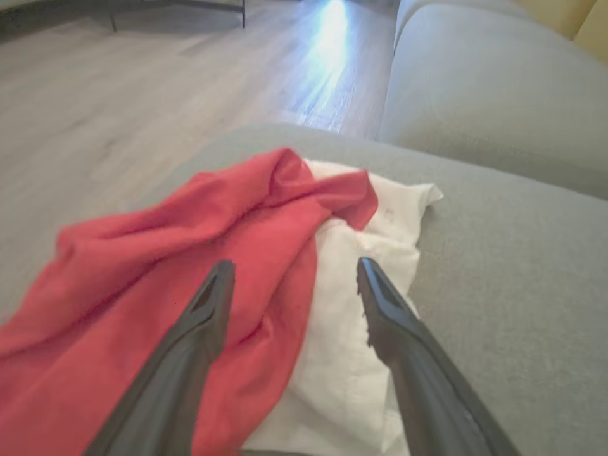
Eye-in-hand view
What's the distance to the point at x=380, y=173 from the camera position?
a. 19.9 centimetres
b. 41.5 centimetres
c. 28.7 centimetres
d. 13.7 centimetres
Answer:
c.
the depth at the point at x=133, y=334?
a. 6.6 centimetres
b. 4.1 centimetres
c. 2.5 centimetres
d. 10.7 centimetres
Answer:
d.
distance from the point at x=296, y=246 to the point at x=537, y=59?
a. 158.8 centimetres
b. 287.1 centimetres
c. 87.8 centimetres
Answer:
c.
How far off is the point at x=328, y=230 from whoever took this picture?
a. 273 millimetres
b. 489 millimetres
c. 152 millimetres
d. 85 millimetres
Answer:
c.
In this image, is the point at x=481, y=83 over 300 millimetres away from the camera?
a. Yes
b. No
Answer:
a.
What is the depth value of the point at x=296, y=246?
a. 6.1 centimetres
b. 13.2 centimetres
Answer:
b.
